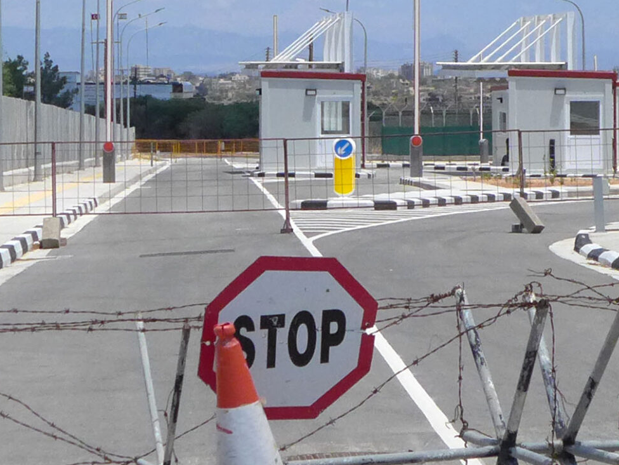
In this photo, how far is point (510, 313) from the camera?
12.7 meters

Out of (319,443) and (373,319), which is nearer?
(373,319)

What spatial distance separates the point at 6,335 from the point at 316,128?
1415 inches

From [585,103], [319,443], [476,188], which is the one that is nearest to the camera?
[319,443]

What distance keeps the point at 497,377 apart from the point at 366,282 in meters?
6.15

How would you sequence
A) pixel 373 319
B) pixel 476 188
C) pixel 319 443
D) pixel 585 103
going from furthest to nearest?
pixel 585 103
pixel 476 188
pixel 319 443
pixel 373 319

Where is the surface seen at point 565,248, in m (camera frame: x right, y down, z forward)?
(3.43, 0.22, 19.63)

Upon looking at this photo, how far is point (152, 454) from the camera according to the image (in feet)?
21.9

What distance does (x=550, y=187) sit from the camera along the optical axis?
36.7m

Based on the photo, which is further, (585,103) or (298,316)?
(585,103)

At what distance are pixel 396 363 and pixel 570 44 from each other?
46.6m

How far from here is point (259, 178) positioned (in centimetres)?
4575

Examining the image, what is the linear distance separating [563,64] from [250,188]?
52.4 ft

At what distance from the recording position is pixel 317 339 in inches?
208

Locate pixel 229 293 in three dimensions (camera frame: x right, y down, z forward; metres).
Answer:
(-0.27, 0.21, 5.11)

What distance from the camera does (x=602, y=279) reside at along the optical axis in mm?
15572

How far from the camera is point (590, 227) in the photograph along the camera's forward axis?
22811 mm

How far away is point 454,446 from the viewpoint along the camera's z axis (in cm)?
735

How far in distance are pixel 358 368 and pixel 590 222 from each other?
64.7ft

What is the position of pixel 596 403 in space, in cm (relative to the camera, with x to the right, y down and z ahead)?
(168, 100, 861)

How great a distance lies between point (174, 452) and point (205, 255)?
508 inches

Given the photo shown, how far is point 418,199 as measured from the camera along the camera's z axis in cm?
3037
